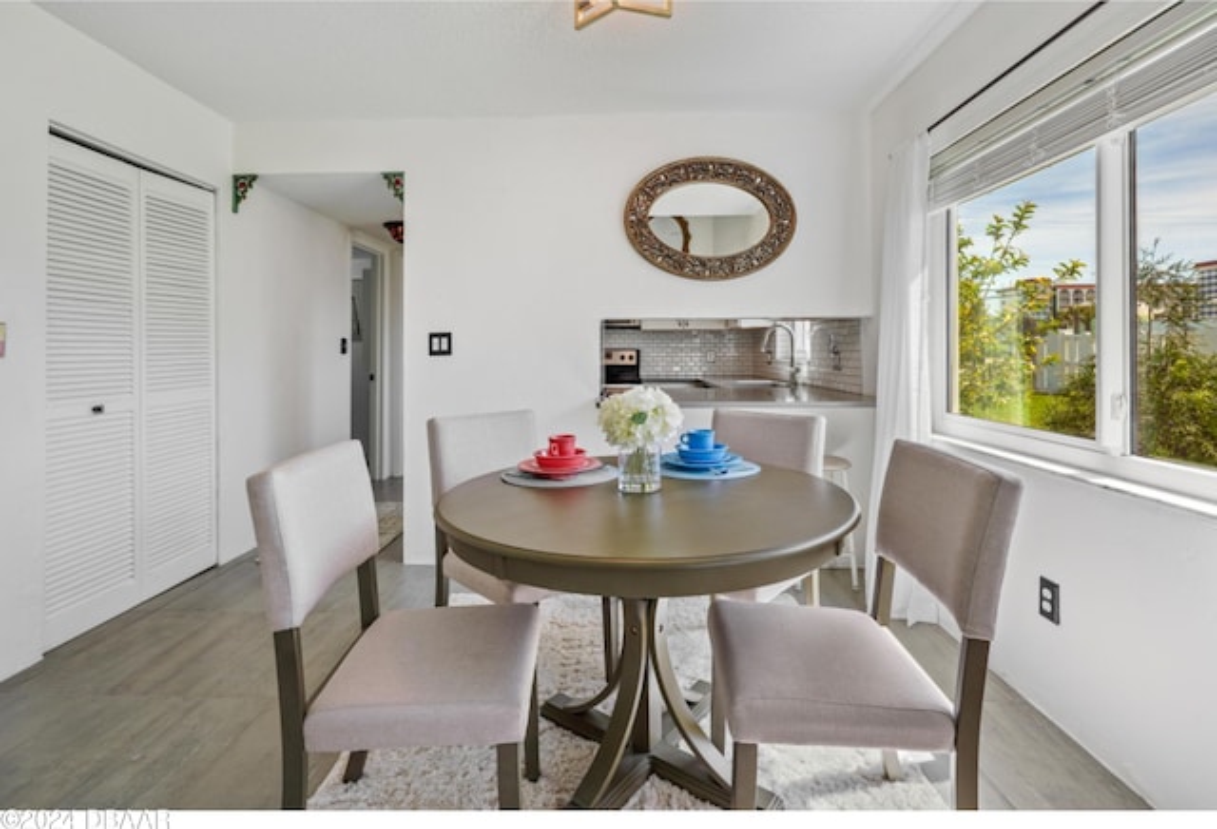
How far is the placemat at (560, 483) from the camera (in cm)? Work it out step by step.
Endpoints: (501, 480), (617, 475)
Actual size ≈ 32.0 cm
Size in the image = sqrt((617 - 501)^2 + (480 - 475)^2) = 116 px
Focal length ≈ 620 px
Distance = focal length * actual size / size in the image = 620 * 32.0 / 116 = 171.0 cm
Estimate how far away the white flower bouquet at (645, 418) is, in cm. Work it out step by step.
Endpoints: (598, 418), (683, 418)
Actual size ≈ 20.8 cm
Size in the image = 683 - 598 = 85 px
Distance = focal length * actual size / size in the image = 620 * 20.8 / 85 = 151.7 cm
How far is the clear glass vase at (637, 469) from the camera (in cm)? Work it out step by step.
Endpoints: (640, 445), (640, 494)
Actual size ≈ 12.4 cm
Size in the image = 494 - 445 = 49 px
Distance = focal length * actual size / size in the image = 620 * 12.4 / 49 = 156.9 cm
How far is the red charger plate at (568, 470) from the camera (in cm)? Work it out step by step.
Endpoints: (516, 468), (602, 466)
Actual size ≈ 24.6 cm
Size in the image = sqrt((602 - 516)^2 + (468 - 466)^2) = 86 px
Distance = focal length * actual size / size in the image = 620 * 24.6 / 86 = 177.3 cm
